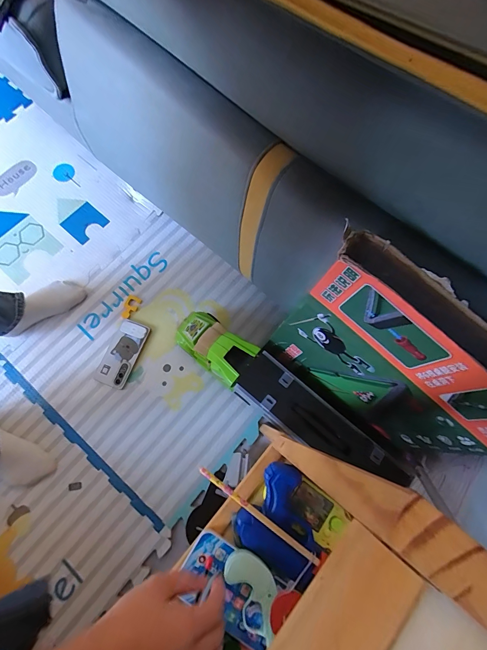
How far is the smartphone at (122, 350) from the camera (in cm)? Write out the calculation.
Edges: (137, 322), (107, 385)
True span across the line of sight ≈ 17.0 cm
Span in the image = √((137 − 107)² + (385 − 322)²) = 70 px
Focal length ≈ 310 px
Depth = focal length × true span / span in the image = 310 × 17.0 / 70 = 75.3 cm
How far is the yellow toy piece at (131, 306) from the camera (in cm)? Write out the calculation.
Edges: (135, 296), (124, 319)
True span across the line of sight ≈ 6.5 cm
Span in the image = √((135 − 124)² + (319 − 296)²) = 25 px
Depth = focal length × true span / span in the image = 310 × 6.5 / 25 = 80.6 cm
